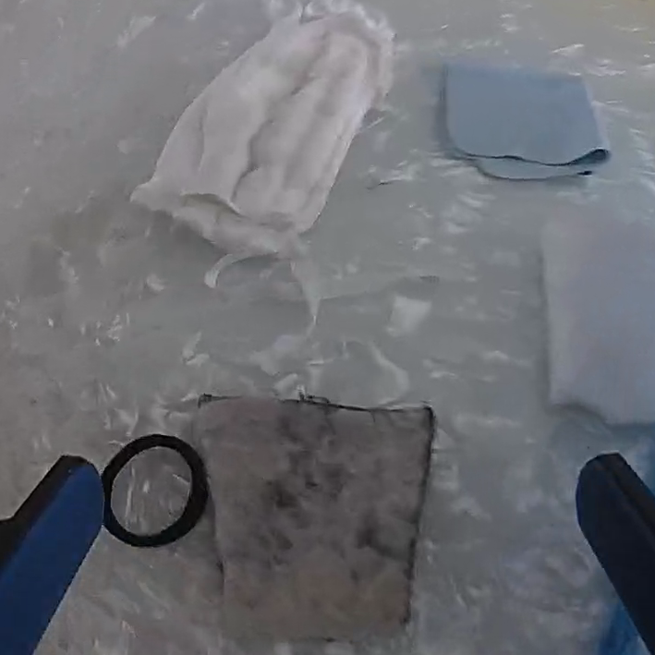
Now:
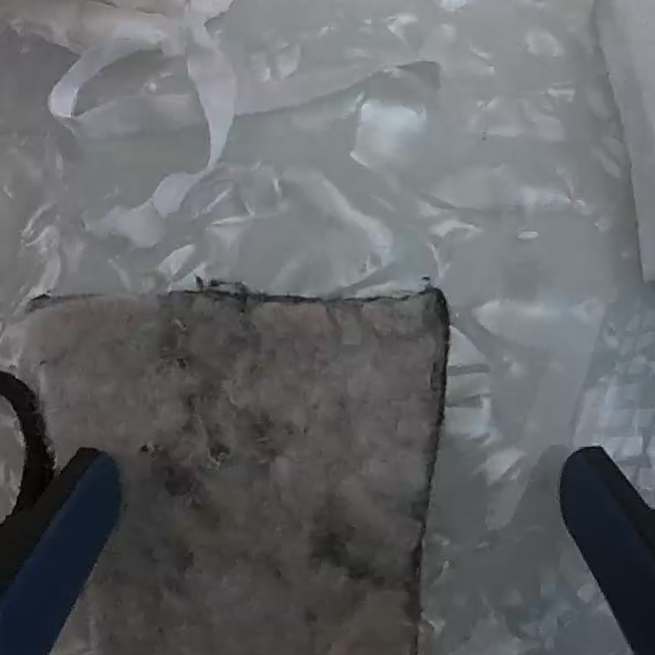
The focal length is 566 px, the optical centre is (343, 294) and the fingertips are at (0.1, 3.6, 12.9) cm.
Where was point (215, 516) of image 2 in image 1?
[305, 519]
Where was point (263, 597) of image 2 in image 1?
[329, 563]
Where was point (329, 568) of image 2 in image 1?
[367, 549]
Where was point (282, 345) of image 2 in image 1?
[346, 431]
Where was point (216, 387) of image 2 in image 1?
[310, 452]
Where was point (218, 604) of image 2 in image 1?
[303, 567]
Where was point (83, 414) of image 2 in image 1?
[232, 462]
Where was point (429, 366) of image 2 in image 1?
[422, 445]
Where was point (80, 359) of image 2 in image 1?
[231, 432]
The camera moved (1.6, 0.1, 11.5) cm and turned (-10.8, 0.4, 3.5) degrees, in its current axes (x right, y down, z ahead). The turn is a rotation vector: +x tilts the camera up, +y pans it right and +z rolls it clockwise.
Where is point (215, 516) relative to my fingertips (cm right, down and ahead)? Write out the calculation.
Match in image 1: (305, 519)
Lens distortion: large, but it mostly cancels out here
Corrected for the turn = (305, 519) rotated by (10.8, -0.4, -3.5) degrees = (313, 405)
Shift in y = 405 − 516 = -111 px
Pixels from centre = 405 − 294 = 111 px
Depth = (focal length × move down − pixels from centre × move ahead) / shift = (566 × 0.1 − 111 × 11.5) / (-111) = (56.6 − 1276.5) / (-111) = -1219.9 / (-111) = 11.0 cm
Right of the camera ≈ -2.7 cm
Down from the camera ≈ 4.6 cm
From the fingertips = (right, down, depth) − fingertips = (-2.7, 4.6, 11.0) − (0.1, 3.6, 12.9) = (-2.8, 1.0, -1.9) cm
Between the fingers? maybe
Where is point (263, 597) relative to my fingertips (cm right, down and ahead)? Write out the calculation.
Match in image 1: (329, 563)
Lens distortion: large, but it mostly cancels out here
Corrected for the turn = (329, 563) rotated by (10.8, -0.4, -3.5) degrees = (338, 442)
Shift in y = 442 − 597 = -155 px
Pixels from centre = 442 − 294 = 148 px
Depth = (focal length × move down − pixels from centre × move ahead) / shift = (566 × 0.1 − 148 × 11.5) / (-155) = (56.6 − 1702) / (-155) = -1645.4 / (-155) = 10.6 cm
Right of the camera ≈ -1.7 cm
Down from the camera ≈ 6.4 cm
From the fingertips = (right, down, depth) − fingertips = (-1.7, 6.4, 10.6) − (0.1, 3.6, 12.9) = (-1.8, 2.8, -2.3) cm
Between the fingers? no
